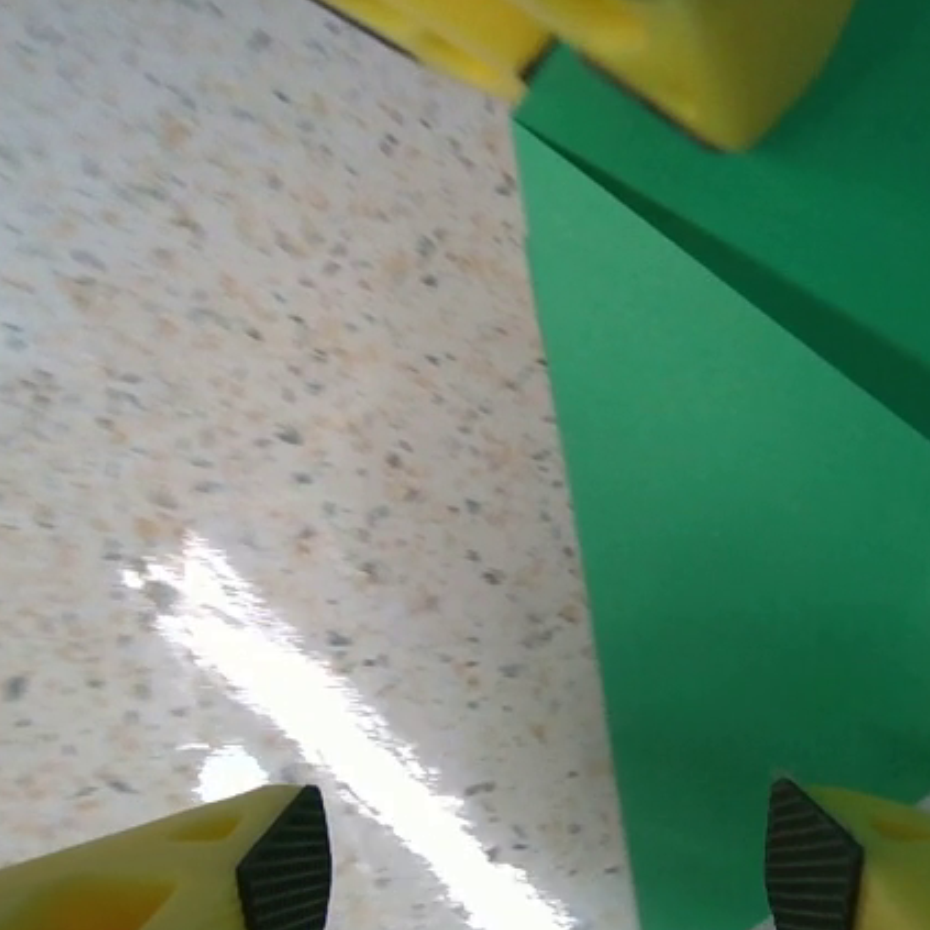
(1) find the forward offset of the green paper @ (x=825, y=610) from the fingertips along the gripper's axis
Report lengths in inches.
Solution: 1.7 inches
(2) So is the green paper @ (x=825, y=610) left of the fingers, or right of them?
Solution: Right
